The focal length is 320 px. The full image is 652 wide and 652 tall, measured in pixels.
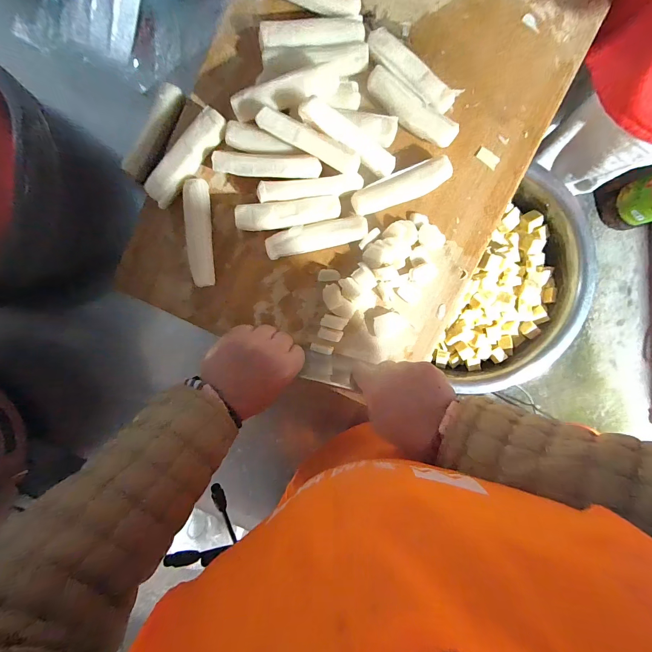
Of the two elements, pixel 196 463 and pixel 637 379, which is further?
pixel 637 379

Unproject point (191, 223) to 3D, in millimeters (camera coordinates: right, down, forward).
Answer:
(-169, -128, 403)

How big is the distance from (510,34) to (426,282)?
12.93 inches

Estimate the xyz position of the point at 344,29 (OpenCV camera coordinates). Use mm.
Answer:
(22, -360, 391)

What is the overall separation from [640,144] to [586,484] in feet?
2.03

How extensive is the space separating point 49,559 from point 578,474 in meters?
0.36

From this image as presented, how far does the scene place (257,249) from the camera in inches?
17.07

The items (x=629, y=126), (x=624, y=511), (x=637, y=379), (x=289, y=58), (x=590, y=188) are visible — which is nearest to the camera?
(x=624, y=511)

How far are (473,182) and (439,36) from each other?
18.7 cm

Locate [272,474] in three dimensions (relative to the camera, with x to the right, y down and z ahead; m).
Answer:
(-0.081, 0.225, 0.488)

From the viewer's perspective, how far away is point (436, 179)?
1.333 ft

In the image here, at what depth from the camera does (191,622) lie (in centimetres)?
15.4

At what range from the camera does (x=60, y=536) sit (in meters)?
0.21

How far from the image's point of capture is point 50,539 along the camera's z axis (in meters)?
0.21

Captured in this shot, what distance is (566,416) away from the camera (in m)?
1.20

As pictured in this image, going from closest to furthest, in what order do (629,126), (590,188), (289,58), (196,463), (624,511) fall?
(624,511) < (196,463) < (289,58) < (629,126) < (590,188)

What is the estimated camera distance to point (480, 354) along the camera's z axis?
705 millimetres

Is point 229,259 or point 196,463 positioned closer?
point 196,463

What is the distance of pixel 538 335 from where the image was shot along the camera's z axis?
699mm

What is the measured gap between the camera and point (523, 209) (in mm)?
703

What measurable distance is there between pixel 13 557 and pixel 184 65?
0.52 m

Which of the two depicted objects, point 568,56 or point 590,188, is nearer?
point 568,56

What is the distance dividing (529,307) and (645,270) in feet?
2.92
